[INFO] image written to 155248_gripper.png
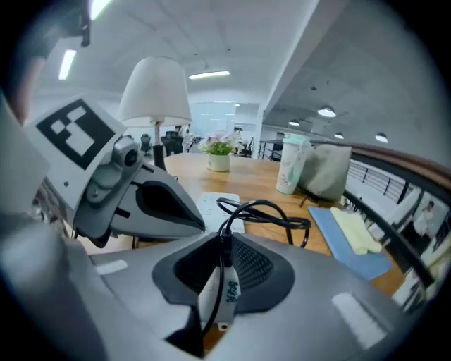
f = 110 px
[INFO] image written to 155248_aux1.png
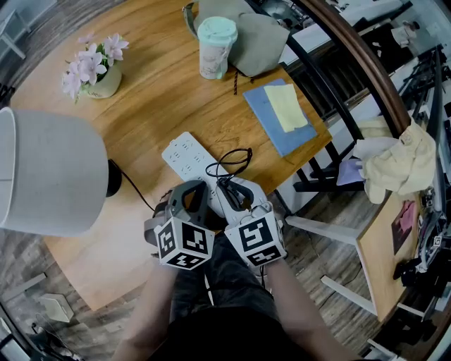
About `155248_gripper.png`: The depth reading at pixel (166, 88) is one hundred seventy millimetres.
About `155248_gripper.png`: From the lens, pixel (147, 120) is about two hundred forty-six millimetres away.
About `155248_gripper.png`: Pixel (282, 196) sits three hundred fifteen millimetres from the camera.
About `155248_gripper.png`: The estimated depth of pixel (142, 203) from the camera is ninety millimetres.
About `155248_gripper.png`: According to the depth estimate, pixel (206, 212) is one hundred eighty-six millimetres from the camera.
